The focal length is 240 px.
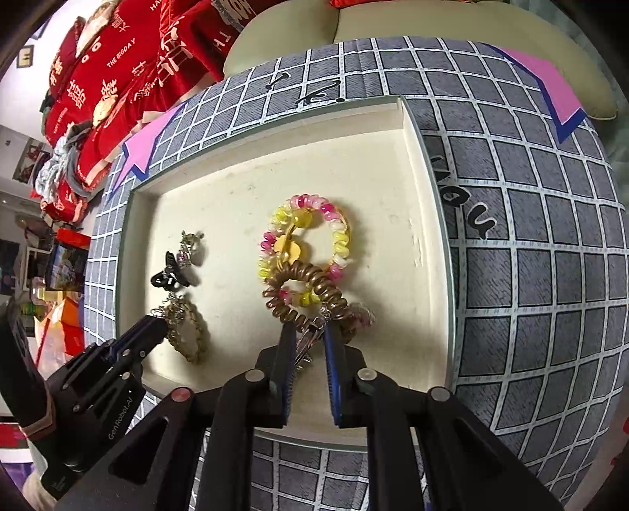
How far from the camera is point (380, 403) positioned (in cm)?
6.4

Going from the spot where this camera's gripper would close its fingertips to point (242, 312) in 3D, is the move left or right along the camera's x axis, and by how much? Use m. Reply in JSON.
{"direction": "left", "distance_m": 0.049}

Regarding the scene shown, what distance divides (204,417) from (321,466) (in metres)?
0.130

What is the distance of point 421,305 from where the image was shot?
5.17 inches

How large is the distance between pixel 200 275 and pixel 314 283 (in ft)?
0.358

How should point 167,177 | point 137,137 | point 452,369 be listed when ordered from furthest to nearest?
point 137,137 → point 167,177 → point 452,369

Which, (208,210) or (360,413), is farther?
(208,210)

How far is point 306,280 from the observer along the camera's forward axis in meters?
0.141

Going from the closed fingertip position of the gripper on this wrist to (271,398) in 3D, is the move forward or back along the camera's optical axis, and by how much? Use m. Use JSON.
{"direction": "back", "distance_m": 0.057}

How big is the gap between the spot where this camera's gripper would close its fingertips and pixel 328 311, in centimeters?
1.7

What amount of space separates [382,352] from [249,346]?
93 millimetres

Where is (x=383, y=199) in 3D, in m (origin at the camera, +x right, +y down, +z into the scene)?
(0.049, -0.046, 0.148)

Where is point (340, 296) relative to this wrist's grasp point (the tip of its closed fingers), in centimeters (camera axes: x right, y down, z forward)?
(1.7, -2.1, 0.7)

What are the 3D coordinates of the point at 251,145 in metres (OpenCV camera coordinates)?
(-0.046, -0.099, 0.174)

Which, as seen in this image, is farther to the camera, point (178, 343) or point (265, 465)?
point (178, 343)

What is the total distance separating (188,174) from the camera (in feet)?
0.671

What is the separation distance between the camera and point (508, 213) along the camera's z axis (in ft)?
0.384

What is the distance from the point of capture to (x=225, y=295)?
17.9cm

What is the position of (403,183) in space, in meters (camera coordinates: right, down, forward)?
(0.063, -0.057, 0.145)

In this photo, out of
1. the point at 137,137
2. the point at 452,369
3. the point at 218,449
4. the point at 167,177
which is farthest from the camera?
the point at 137,137

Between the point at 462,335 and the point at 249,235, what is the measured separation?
16.3 centimetres

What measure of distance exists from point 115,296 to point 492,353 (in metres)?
0.332

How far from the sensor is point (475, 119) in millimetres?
130

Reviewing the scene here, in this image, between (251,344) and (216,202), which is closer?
(251,344)

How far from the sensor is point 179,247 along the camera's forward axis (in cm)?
20.7

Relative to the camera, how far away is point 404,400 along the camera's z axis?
6.9 cm

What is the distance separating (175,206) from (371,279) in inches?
8.11
